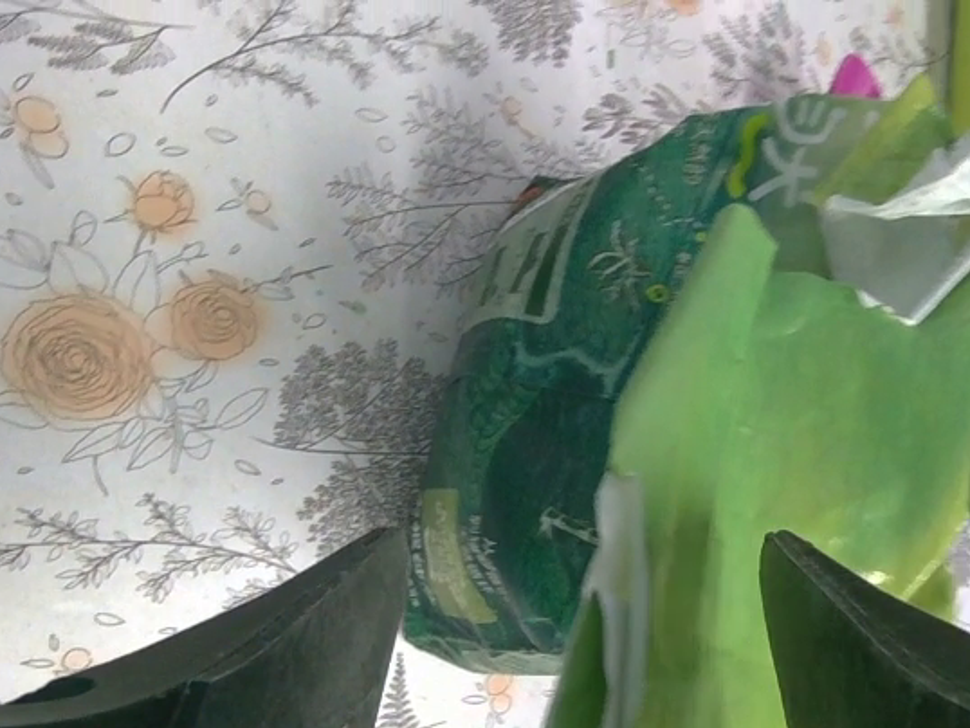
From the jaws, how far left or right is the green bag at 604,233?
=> Right 0.005 m
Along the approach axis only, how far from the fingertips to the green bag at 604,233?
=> 0.114 m
